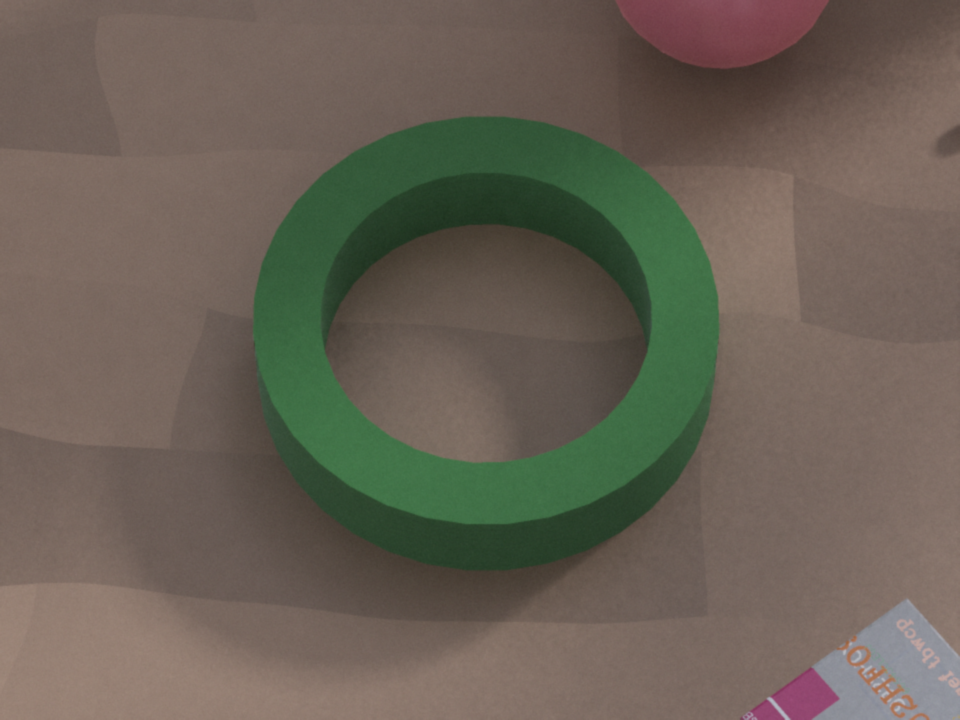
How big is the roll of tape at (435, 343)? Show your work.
True size ≈ 10.6 cm
Opposite edges: (254, 343), (717, 343)
Size in pixels = 717 - 254 = 463 px
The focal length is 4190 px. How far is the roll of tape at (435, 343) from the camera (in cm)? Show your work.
Depth = focal length * true size / size in pixels = 4190 * 10.6 / 463 = 95.9 cm
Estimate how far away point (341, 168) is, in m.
0.98
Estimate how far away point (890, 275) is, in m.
0.99
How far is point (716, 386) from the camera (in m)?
0.98
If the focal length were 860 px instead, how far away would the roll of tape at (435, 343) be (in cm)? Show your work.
Depth = focal length * true size / size in pixels = 860 * 10.6 / 463 = 19.7 cm
